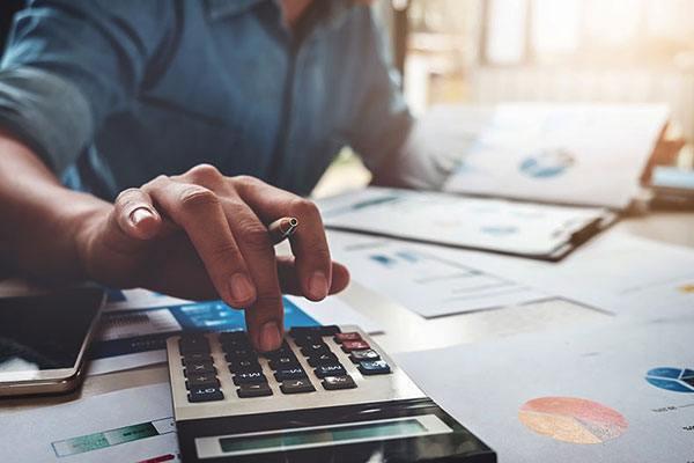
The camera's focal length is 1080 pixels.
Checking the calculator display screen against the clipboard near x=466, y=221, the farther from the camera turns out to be the clipboard.
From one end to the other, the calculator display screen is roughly 102 millimetres.
